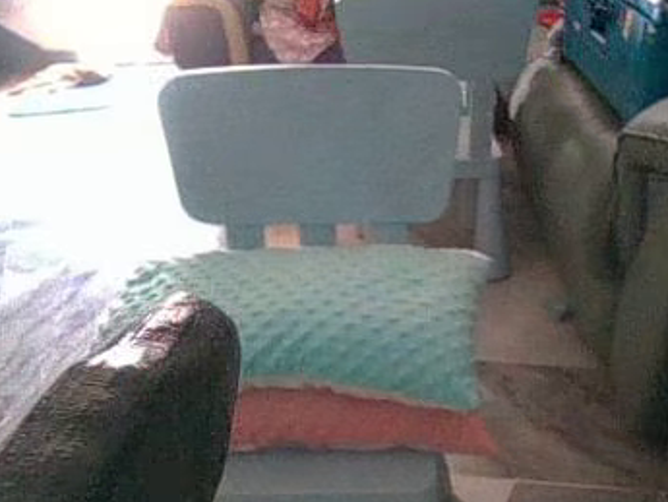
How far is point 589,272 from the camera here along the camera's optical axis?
1.25m

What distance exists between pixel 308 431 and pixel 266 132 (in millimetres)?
370

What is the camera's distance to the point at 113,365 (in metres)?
0.08

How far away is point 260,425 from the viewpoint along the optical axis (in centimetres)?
84.3

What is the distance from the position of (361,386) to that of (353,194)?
29.1 cm

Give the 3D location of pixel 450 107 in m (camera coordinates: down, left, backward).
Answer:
(-0.176, -0.141, -0.951)

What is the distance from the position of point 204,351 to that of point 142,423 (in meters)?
0.02

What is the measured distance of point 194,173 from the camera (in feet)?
3.30

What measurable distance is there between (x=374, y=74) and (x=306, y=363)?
1.200ft

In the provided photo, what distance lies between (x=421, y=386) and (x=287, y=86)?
0.41 metres

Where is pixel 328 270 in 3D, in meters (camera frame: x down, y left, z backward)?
(0.020, 0.006, -0.892)

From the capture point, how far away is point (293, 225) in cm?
104.2

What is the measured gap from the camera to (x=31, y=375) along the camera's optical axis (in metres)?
1.56

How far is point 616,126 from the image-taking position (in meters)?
1.26

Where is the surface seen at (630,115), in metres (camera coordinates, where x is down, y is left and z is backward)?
(-0.215, -0.463, -1.194)

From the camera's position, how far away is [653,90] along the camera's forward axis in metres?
1.11

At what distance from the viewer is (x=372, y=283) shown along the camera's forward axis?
85.5 cm

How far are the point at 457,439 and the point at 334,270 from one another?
23.3 cm
